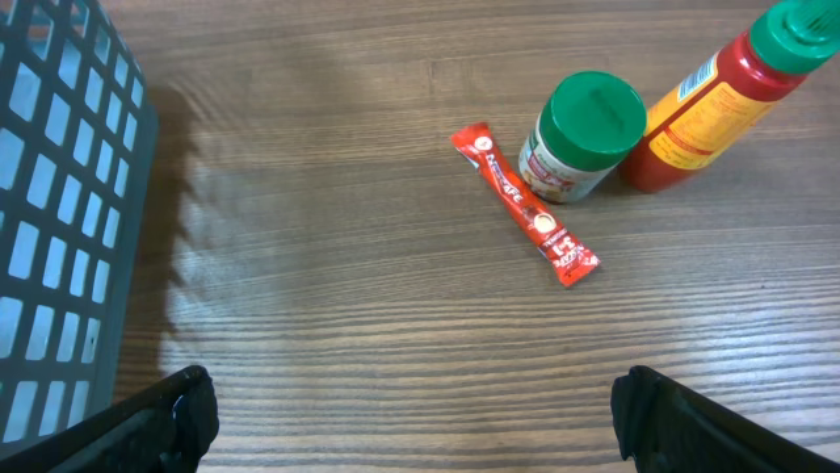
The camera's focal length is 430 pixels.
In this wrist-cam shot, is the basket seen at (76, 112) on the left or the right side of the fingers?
left
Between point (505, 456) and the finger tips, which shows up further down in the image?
point (505, 456)
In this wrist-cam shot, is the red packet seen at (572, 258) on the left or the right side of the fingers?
right
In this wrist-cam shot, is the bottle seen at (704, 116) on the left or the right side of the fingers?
right
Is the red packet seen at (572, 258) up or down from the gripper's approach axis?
down
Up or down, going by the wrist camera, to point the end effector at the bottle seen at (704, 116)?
up
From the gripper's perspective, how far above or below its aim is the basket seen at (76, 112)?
30 mm up
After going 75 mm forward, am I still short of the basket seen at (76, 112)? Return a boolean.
true
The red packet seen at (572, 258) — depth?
around 325 mm
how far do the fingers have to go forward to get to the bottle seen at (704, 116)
around 215 mm
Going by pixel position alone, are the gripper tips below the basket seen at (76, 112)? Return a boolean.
true
